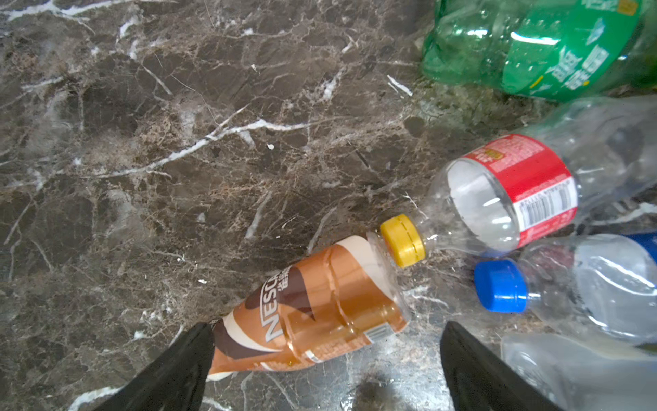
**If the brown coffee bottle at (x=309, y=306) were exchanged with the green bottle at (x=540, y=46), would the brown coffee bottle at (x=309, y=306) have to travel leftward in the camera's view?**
No.

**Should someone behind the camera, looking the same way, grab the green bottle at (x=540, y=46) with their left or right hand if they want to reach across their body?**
Left.

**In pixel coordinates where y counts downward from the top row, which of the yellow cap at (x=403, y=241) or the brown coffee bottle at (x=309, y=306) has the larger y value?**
The brown coffee bottle.

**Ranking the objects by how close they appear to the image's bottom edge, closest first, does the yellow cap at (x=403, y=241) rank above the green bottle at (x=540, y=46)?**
Yes.

